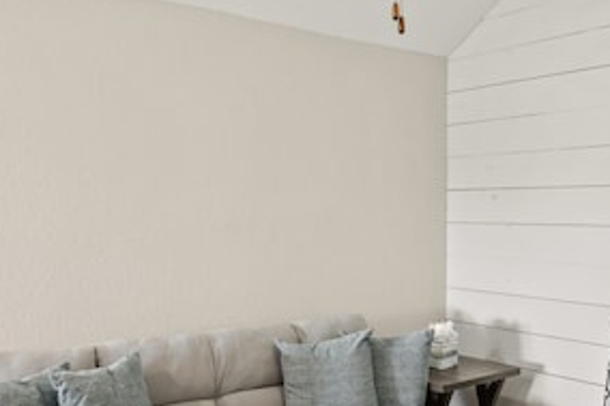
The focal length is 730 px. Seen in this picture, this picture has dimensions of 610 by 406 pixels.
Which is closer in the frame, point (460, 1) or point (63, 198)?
point (63, 198)

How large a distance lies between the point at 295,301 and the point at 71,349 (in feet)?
3.75

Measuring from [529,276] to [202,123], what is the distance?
1.81 m

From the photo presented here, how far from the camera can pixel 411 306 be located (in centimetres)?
405

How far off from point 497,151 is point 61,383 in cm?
246

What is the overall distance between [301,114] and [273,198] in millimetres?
453

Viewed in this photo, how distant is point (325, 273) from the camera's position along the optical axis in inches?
148

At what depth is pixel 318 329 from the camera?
3469 millimetres

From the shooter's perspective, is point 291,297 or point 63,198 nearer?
point 63,198

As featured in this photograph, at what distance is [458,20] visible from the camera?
12.8 ft

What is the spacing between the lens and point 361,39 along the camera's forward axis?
3.88 metres

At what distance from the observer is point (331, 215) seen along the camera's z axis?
378cm

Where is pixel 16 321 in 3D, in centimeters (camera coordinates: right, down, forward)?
(-111, 46, 291)

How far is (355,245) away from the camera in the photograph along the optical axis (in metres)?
3.86

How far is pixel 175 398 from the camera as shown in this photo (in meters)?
3.03

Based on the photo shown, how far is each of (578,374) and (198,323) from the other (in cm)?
182

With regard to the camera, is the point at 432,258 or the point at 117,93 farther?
the point at 432,258

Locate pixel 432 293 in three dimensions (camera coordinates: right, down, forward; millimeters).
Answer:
(743, 520, 4138)

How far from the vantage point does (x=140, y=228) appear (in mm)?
3213

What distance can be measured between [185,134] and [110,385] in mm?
1196

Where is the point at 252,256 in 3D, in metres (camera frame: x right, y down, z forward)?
(-0.24, 0.26, 3.52)
